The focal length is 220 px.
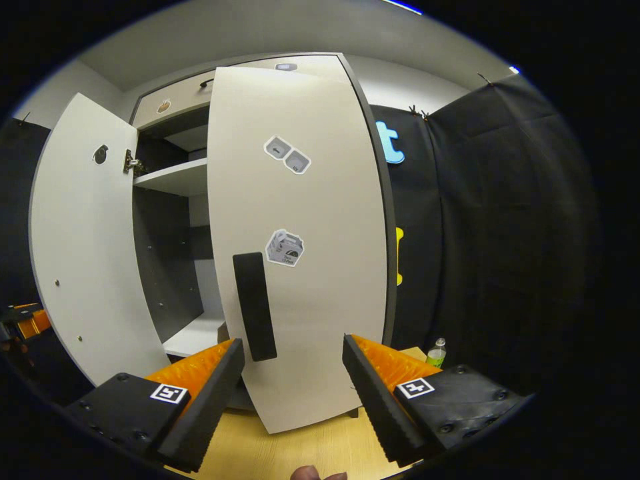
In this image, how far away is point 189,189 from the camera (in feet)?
1.596

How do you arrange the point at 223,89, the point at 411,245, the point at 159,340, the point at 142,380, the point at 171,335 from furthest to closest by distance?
1. the point at 411,245
2. the point at 171,335
3. the point at 159,340
4. the point at 223,89
5. the point at 142,380

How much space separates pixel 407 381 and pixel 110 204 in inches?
18.61

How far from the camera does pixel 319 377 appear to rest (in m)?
0.337

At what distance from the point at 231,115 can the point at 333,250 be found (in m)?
0.312

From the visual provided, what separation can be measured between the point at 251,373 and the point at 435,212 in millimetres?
1170

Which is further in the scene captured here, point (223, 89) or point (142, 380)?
point (223, 89)

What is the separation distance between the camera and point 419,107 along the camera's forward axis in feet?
3.406

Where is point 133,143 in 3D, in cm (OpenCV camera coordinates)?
(-38.4, -24.6, 27.5)

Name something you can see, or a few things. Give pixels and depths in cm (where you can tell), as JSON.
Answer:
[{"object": "black handle", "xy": [254, 307]}, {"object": "white shoe cabinet", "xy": [172, 177], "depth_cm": 35.3}, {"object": "small bottle", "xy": [437, 351], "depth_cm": 55.0}]

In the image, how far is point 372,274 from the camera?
0.337 metres

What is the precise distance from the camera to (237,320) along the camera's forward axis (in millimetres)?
301

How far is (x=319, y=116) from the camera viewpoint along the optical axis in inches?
12.30

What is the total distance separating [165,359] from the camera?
329mm

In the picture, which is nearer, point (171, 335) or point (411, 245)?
point (171, 335)

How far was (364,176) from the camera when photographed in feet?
1.074

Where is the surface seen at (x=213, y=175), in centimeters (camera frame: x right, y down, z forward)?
(-16.0, -11.6, 28.4)

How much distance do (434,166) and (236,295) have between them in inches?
49.24
